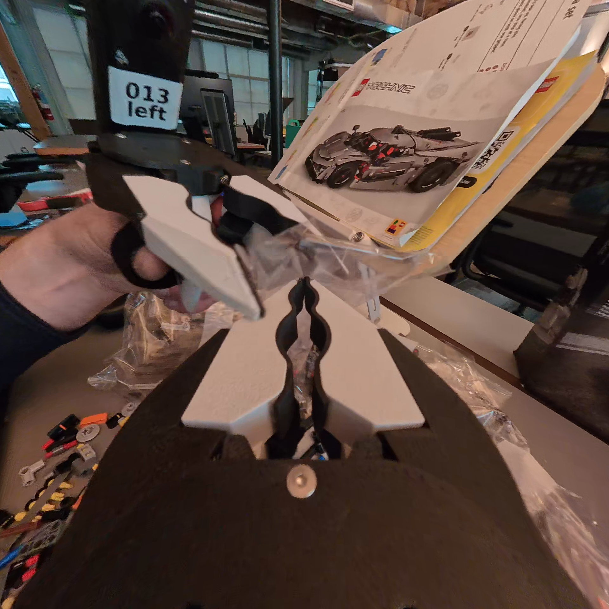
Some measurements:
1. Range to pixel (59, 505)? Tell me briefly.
The camera is 214 millimetres from pixel (59, 505).
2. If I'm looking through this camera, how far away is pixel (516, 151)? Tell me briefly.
202 millimetres, roughly.
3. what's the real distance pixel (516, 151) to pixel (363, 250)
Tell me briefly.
approx 171 millimetres
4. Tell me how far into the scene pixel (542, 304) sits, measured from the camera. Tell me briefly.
It's 1026 millimetres away.
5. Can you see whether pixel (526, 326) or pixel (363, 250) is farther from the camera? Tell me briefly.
That's pixel (526, 326).
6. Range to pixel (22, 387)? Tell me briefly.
About 302 millimetres.
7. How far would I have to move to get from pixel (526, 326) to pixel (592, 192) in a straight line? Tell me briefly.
Looks like 800 millimetres.
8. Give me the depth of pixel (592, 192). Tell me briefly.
Its depth is about 831 millimetres.
